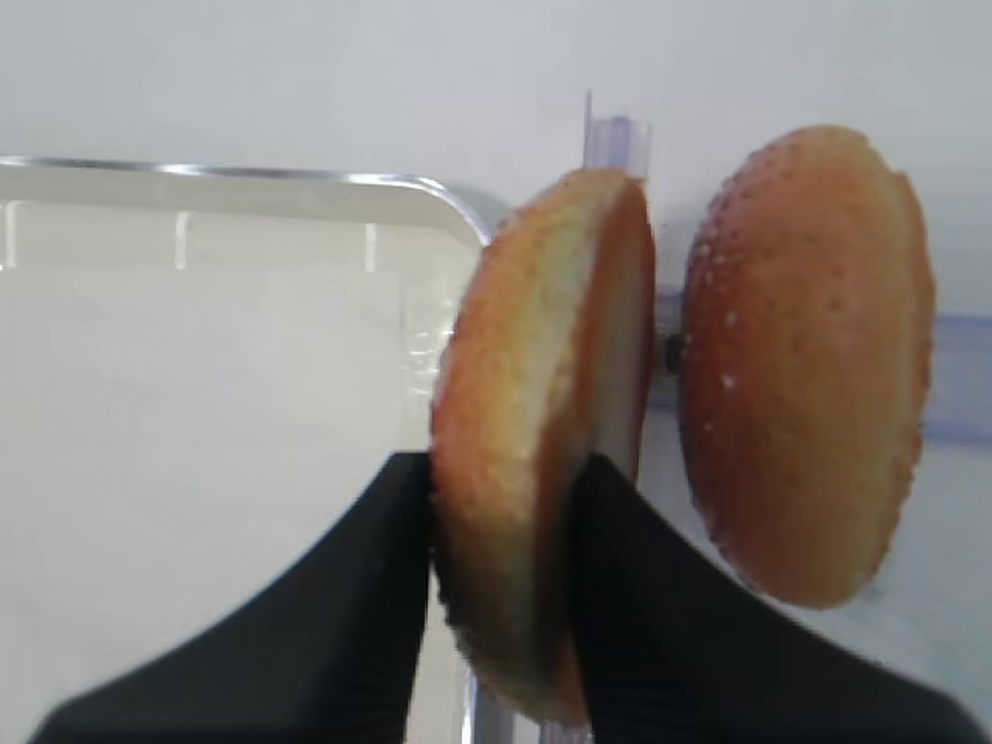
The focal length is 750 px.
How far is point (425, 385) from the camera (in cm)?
22.9
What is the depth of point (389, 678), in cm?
8.5
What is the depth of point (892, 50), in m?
0.198
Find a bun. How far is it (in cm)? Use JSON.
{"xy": [808, 326], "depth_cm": 12.0}
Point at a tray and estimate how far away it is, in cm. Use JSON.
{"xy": [149, 275], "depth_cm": 24.6}
